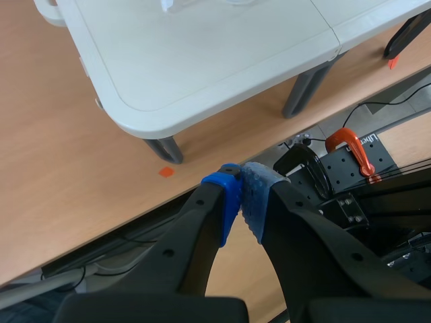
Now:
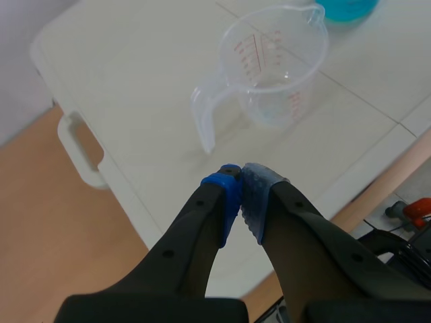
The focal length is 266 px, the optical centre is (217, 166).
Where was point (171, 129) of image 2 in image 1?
out of view
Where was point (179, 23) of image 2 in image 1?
out of view
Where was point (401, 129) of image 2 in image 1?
[331, 34]
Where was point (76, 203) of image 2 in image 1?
[31, 63]
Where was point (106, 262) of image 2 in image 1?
[53, 123]
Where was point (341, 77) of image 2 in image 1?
out of view
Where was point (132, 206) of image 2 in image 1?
[83, 40]
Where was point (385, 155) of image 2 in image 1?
[310, 51]
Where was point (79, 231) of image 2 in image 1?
[30, 90]
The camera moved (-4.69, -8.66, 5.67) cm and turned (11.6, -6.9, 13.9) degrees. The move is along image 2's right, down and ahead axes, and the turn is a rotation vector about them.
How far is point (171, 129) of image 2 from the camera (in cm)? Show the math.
In image 1: out of view, so can't triangulate
Depth by eye ≈ 31.6 cm
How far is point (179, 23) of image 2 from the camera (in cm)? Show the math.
In image 1: out of view, so can't triangulate
Depth by eye ≈ 38.1 cm
